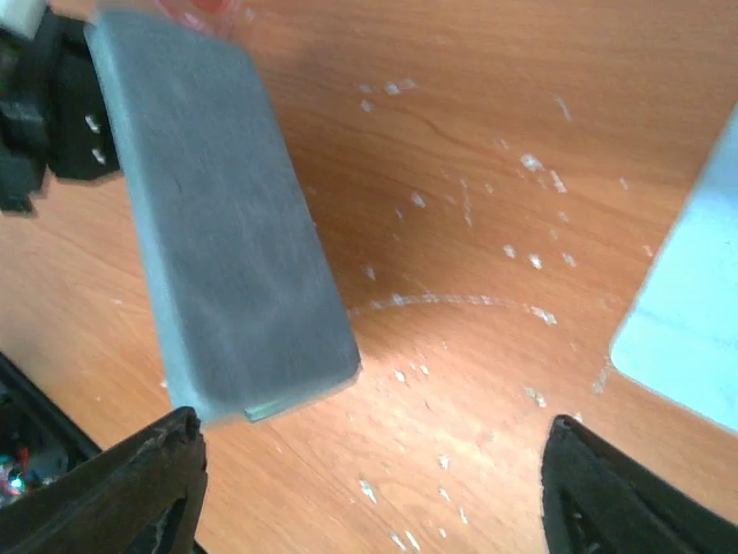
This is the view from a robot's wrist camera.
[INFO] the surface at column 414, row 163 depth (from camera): 0.23 meters
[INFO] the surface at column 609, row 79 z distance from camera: 0.18 meters
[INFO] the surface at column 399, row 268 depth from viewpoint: 0.24 meters
